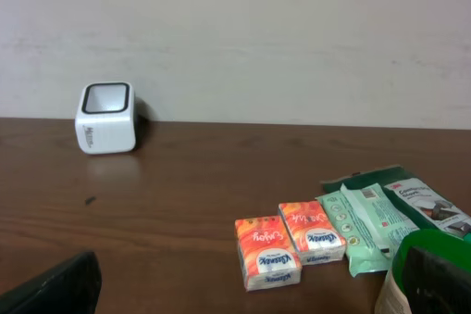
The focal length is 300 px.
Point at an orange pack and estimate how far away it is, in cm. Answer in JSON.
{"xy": [270, 262], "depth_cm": 27.7}
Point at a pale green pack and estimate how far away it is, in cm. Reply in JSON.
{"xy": [373, 226], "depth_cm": 32.4}
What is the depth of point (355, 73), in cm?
57.1
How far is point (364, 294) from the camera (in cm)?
28.2
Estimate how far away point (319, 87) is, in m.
0.585
